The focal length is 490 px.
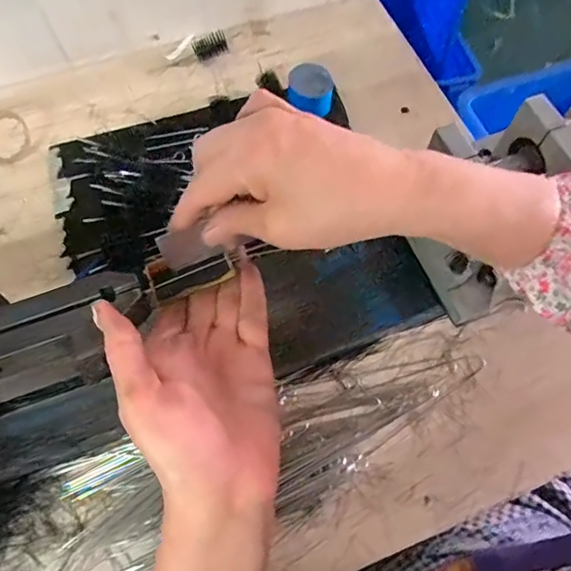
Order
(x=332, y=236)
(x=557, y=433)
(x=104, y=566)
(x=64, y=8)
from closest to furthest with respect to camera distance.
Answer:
(x=332, y=236), (x=104, y=566), (x=557, y=433), (x=64, y=8)

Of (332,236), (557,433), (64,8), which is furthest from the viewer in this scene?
(64,8)

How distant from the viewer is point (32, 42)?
0.547 m

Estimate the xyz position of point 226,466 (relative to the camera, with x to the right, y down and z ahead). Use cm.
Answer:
(-2.9, 8.9, 24.3)

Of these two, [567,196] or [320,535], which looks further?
[320,535]

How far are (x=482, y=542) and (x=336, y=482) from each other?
0.393 feet

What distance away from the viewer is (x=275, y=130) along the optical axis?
23.9 centimetres

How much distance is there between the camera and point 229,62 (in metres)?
0.594

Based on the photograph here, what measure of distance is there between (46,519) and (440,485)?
1.043 ft

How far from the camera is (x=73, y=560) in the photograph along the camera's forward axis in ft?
1.250

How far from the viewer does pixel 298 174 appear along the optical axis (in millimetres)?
237

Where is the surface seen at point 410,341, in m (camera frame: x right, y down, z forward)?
(0.115, 0.051, 0.454)

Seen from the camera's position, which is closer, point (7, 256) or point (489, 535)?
point (489, 535)

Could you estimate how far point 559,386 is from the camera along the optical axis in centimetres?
44.1

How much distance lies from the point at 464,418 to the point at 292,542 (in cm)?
17.6

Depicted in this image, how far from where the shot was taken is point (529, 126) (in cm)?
34.3

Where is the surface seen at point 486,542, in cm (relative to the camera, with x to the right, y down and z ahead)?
(15.6, 19.9, 38.3)

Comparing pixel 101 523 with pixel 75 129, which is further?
pixel 75 129

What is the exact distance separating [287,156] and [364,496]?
29.5 centimetres

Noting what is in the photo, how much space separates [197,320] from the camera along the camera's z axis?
0.302 metres

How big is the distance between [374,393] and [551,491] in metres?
0.185

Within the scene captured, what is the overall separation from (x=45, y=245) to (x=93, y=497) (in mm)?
242

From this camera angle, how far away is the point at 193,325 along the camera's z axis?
0.300 metres
